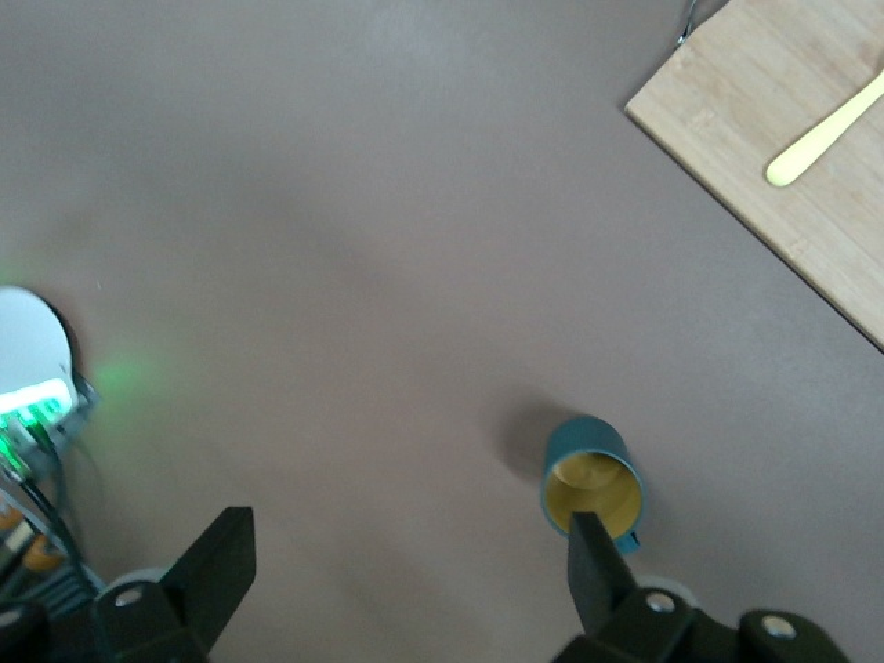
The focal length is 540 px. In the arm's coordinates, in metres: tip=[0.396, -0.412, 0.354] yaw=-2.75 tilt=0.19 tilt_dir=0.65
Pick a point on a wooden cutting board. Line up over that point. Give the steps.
Wooden cutting board: at (746, 111)
Spot straight below the gripper: (506, 350)
Offset right in the picture: about 0.197 m
Offset up in the picture: about 0.203 m
Picture right, in the arm's axes = (cos(yaw), sin(yaw)) = (cos(-2.75), sin(-2.75)) = (-0.924, -0.382)
Picture up, in the arm's axes = (-sin(yaw), cos(yaw)) = (0.382, -0.924)
Move = offset right * picture right + offset up * picture up = 0.197 * (-0.924, -0.382) + 0.203 * (0.382, -0.924) = (-0.104, -0.263) m
Target = tip + move = (0.396, -0.412) + (-0.104, -0.263) = (0.292, -0.675) m
Distance to move = sqrt((-0.104)^2 + (-0.263)^2) = 0.283 m
Already lined up (within 0.02 m)? 0.283 >= 0.02, so no
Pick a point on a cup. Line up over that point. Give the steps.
Cup: at (593, 486)
Spot straight below the gripper: (506, 350)
Offset right in the picture: about 0.083 m
Offset up in the picture: about -0.126 m
Picture right, in the arm's axes = (cos(yaw), sin(yaw)) = (cos(-2.75), sin(-2.75)) = (-0.924, -0.382)
Picture up, in the arm's axes = (-sin(yaw), cos(yaw)) = (0.382, -0.924)
Move = offset right * picture right + offset up * picture up = 0.083 * (-0.924, -0.382) + (-0.126) * (0.382, -0.924) = (-0.125, 0.085) m
Target = tip + move = (0.396, -0.412) + (-0.125, 0.085) = (0.271, -0.327) m
Distance to move = sqrt((-0.125)^2 + 0.085^2) = 0.151 m
Already lined up (within 0.02 m)? 0.151 >= 0.02, so no
